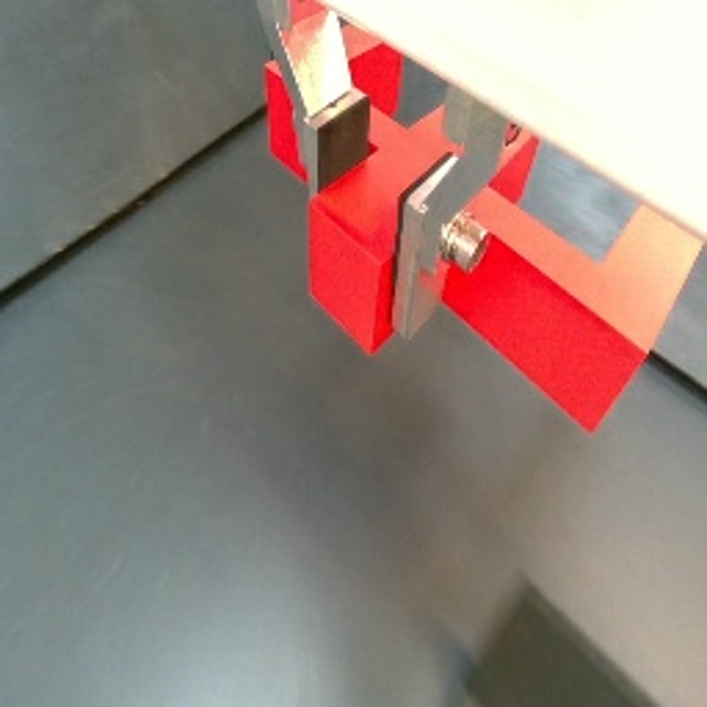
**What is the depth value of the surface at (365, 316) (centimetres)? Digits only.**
14.7

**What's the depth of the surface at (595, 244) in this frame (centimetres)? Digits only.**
25.1

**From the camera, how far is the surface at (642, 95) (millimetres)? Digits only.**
58

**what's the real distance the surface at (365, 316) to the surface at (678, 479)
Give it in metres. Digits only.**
0.180

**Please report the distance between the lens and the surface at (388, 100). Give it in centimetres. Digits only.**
23.0

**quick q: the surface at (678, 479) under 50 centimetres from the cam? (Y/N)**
Y

